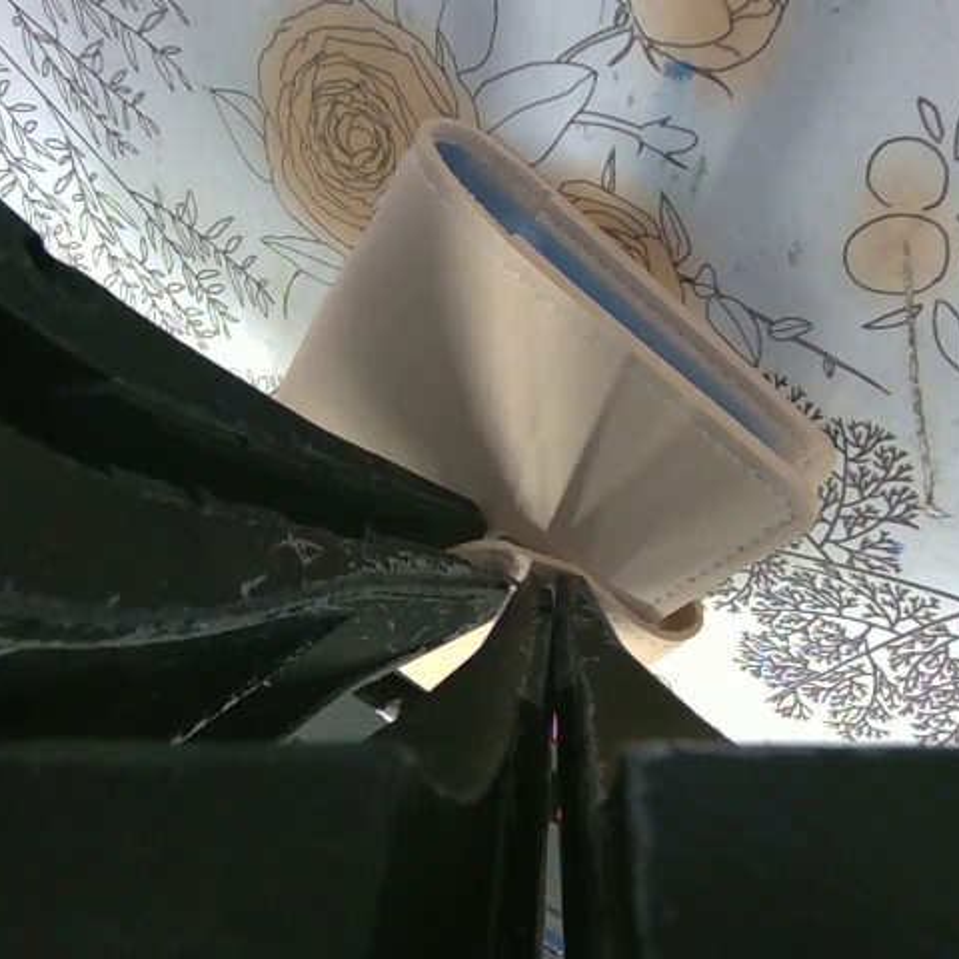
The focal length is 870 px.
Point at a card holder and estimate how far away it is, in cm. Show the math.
Pixel: (500, 360)
Opposite edges: (355, 251), (803, 528)
Size in pixels = sqrt((803 - 355)^2 + (528 - 251)^2) = 527 px
Actual size: about 7.7 cm
Depth = focal length * actual size / size in pixels = 870 * 7.7 / 527 = 12.7 cm
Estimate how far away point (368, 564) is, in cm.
10.9
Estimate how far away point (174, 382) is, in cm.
9.8
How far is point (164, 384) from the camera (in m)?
0.10
